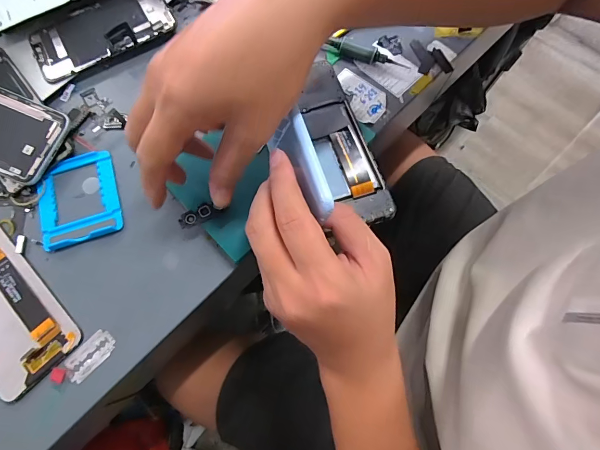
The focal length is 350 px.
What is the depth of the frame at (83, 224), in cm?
31.5
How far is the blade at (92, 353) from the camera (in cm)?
27.6
